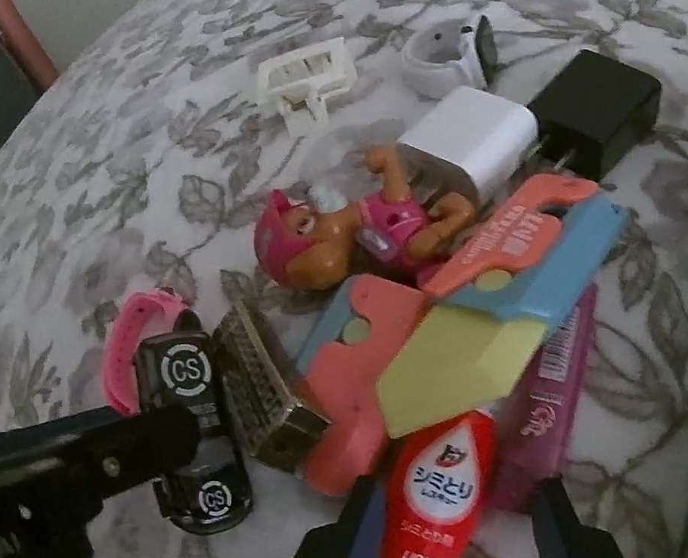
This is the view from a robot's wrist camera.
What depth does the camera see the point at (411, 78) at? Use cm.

23 cm

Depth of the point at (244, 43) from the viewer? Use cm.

35 cm

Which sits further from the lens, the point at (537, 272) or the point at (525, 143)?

the point at (525, 143)

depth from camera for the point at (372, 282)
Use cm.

16 cm

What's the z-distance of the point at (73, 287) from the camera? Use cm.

26 cm

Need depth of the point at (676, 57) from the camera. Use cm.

19 cm

